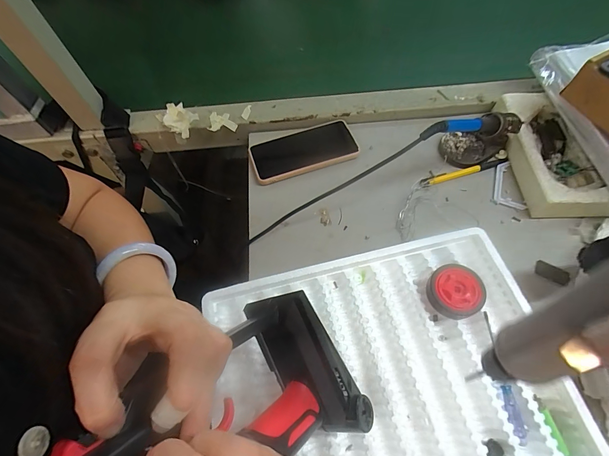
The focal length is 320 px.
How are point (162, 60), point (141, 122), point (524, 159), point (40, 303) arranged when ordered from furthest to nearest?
point (162, 60)
point (141, 122)
point (524, 159)
point (40, 303)

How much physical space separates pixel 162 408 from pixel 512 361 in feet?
0.594

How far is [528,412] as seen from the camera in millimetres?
313

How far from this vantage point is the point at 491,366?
0.683ft

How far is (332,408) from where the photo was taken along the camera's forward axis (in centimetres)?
26.7

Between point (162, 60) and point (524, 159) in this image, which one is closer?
point (524, 159)

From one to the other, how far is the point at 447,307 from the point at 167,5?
84.8 centimetres

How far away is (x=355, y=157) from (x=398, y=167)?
66mm

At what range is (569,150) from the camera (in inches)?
18.10

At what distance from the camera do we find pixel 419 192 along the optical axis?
45.7 cm

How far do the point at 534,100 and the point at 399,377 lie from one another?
0.466 m

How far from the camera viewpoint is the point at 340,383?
0.878ft

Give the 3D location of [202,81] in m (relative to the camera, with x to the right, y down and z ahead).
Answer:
(-0.212, -0.305, 0.663)

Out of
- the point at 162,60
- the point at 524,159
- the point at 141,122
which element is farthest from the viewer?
the point at 162,60

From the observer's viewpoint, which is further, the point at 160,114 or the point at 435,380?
the point at 160,114

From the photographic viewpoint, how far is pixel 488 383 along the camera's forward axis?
31.8 centimetres

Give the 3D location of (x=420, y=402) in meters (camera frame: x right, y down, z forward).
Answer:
(0.117, 0.177, 0.324)

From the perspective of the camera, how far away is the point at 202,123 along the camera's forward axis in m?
0.524

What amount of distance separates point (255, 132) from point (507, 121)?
14.38 inches

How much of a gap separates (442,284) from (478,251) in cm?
8.0

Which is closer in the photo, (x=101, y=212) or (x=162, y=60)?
(x=101, y=212)

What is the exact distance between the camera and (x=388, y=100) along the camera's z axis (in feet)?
1.712

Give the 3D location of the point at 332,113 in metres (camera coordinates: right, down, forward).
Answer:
(0.045, -0.185, 0.516)
